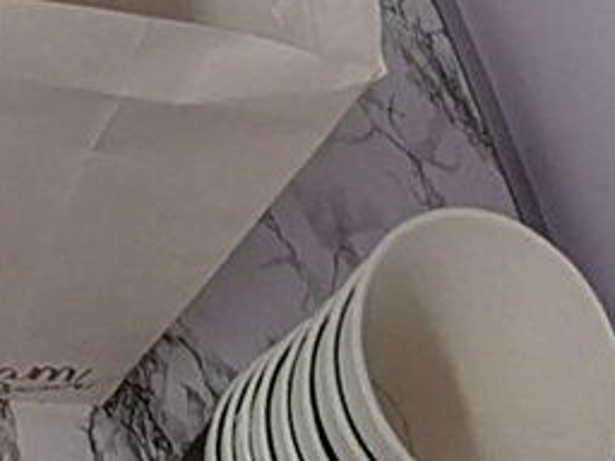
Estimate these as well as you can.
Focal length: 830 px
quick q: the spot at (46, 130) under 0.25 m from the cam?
yep
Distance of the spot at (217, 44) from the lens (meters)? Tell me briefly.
The depth of the spot at (217, 44) is 0.174 m.
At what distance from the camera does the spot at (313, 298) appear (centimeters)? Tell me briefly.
From where the picture was taken, the spot at (313, 298) is about 47.6 cm away.
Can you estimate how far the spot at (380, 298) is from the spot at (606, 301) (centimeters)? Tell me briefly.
Going straight from the spot at (606, 301) to the spot at (380, 298) covers 36.4 cm.
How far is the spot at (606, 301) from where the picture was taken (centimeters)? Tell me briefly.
The camera sees the spot at (606, 301) at a depth of 55.2 cm.
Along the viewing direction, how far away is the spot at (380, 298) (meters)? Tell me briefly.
The camera sees the spot at (380, 298) at a depth of 0.242 m.
